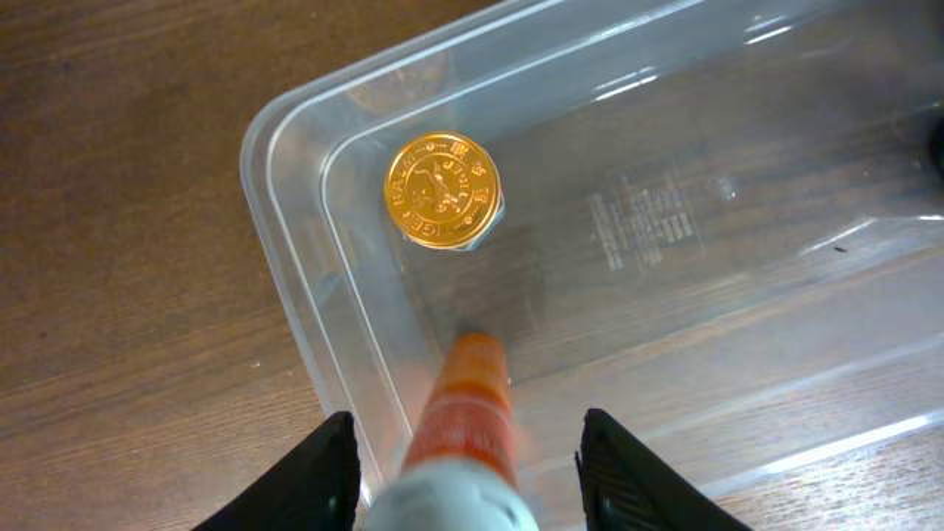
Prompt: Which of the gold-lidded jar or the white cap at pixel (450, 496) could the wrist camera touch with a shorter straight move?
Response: The white cap

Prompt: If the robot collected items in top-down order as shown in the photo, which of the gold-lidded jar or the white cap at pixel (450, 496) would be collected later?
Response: The white cap

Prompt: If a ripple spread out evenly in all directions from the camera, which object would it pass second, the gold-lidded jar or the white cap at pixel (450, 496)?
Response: The gold-lidded jar

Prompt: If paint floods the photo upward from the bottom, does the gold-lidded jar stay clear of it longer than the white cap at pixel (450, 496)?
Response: Yes

